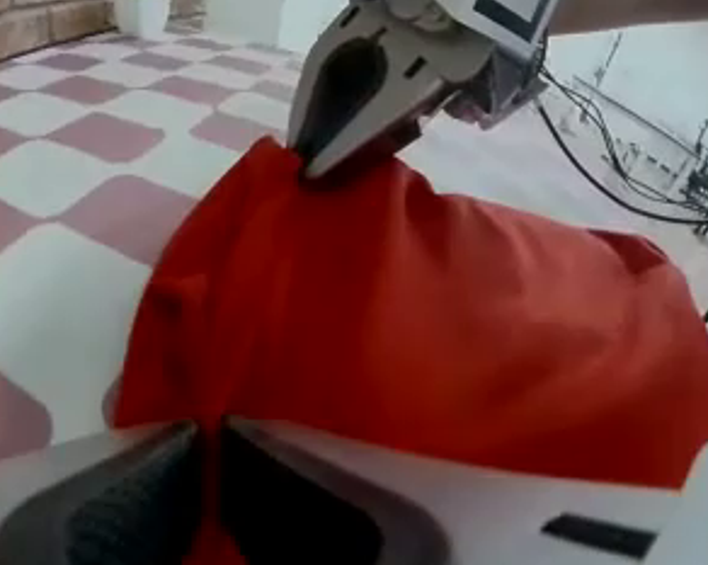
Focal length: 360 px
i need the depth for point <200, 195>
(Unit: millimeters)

Approximately 204mm

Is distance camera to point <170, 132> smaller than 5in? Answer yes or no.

No

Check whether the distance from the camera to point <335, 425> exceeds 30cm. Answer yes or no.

No

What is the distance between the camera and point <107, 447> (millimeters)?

Approximately 74mm

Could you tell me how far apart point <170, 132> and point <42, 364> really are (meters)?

Approximately 0.210m

